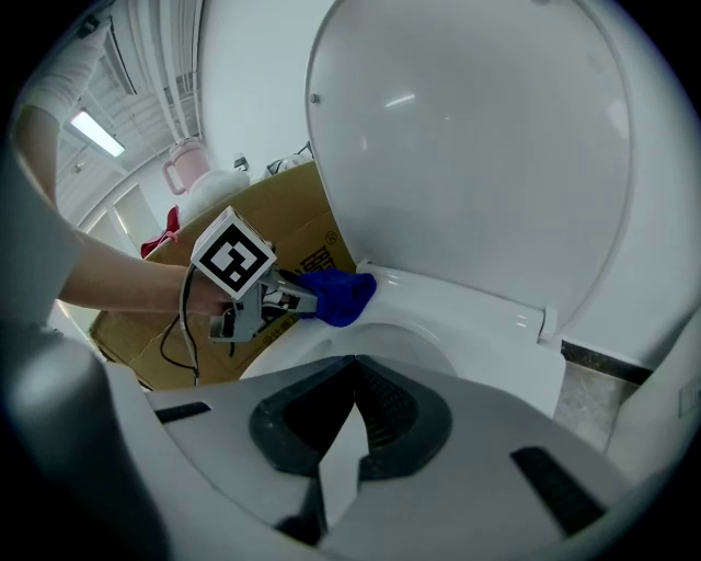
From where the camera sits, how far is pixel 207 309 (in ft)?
0.53

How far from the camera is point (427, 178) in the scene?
14.5cm

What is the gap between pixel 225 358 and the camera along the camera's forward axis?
0.29 metres

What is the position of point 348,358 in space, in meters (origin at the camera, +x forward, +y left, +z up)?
(0.098, 0.004, -0.053)

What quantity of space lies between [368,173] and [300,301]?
192 millimetres

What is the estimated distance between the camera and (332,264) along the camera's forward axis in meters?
0.43

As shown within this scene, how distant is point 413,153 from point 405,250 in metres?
0.12

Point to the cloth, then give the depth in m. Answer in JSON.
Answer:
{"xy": [340, 295], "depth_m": 0.241}

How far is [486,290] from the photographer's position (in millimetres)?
165

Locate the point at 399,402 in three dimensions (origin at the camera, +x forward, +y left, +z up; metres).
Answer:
(0.064, -0.021, -0.059)

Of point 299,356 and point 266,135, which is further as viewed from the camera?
point 266,135

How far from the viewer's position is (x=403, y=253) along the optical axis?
9.23 inches

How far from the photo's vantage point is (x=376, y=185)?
0.20 m

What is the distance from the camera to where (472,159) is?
0.343 ft

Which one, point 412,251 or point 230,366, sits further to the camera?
point 230,366

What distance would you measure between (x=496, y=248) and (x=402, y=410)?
16.3cm

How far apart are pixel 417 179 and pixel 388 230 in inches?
3.38

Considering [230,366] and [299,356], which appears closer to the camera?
[299,356]
